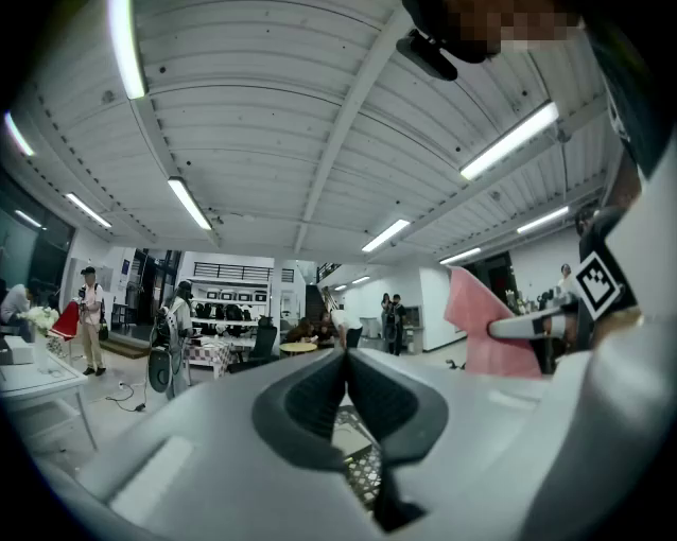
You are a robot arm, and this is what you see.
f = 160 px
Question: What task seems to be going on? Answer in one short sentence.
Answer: It isn't clear what the task is, as my gripper's jaws look closed with nothing plainly held in them.

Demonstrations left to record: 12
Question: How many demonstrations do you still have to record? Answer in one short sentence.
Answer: There are 12 demonstrations left to record.

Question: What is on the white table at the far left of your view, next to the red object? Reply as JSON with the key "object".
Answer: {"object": "white flowers in a vase"}

Question: Am I right that point 212,334 is closer to the camera than the cloth at 483,333, or not?
Answer: No

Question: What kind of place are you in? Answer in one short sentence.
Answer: I'm in a large indoor room with white walls, a ribbed white ceiling and long strip lights.

Question: how far is point 402,136 from the cloth at 483,333 in real life
[feet] Just the number.
Answer: 6.3

